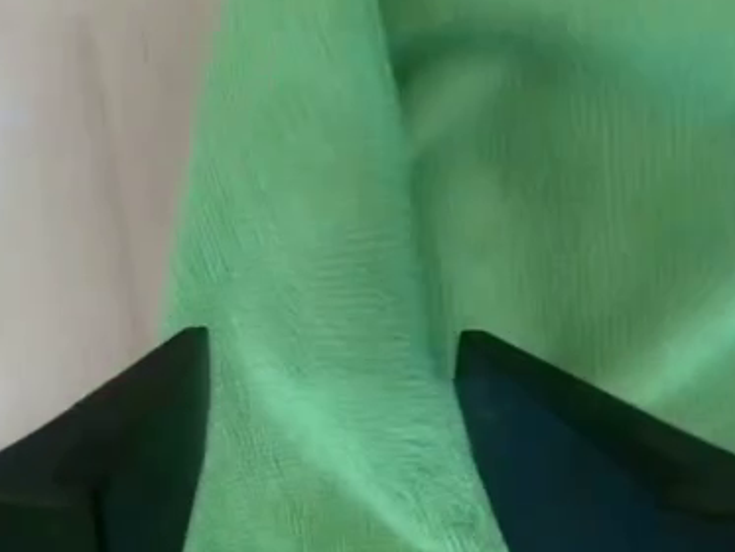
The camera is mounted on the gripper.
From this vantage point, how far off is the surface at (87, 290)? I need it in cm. about 16.4 centimetres
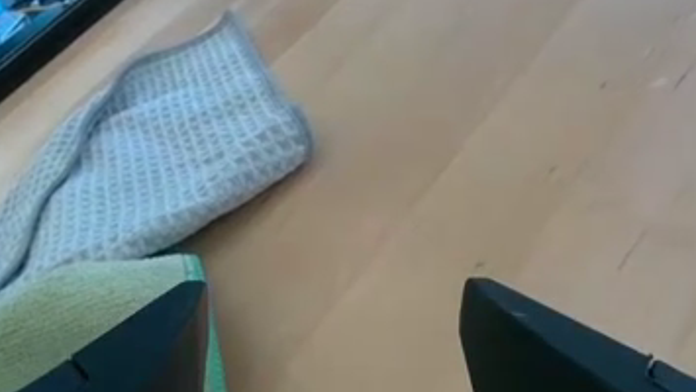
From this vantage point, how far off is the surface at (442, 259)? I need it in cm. about 22.6 centimetres
